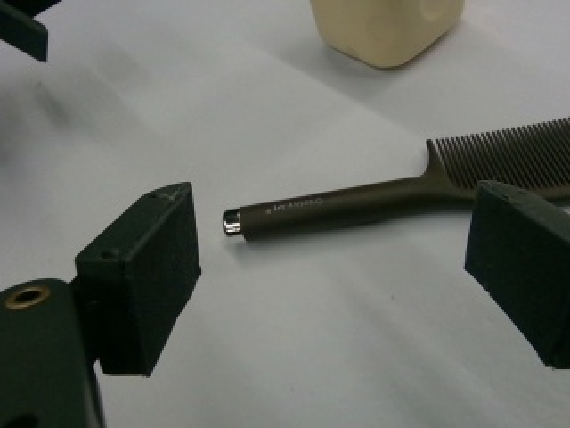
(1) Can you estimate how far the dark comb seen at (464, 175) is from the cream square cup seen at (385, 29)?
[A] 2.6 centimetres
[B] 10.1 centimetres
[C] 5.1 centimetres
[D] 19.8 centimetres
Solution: [B] 10.1 centimetres
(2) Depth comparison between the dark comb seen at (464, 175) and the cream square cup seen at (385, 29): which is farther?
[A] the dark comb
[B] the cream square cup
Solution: [B] the cream square cup
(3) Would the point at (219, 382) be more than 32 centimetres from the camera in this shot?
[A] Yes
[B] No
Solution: [B] No
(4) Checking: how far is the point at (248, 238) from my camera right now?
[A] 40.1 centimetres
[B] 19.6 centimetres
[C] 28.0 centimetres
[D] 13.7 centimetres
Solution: [B] 19.6 centimetres
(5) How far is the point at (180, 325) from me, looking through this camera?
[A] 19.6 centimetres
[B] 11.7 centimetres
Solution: [A] 19.6 centimetres
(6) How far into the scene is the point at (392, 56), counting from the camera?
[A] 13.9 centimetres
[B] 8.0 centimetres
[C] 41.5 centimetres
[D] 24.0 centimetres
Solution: [D] 24.0 centimetres
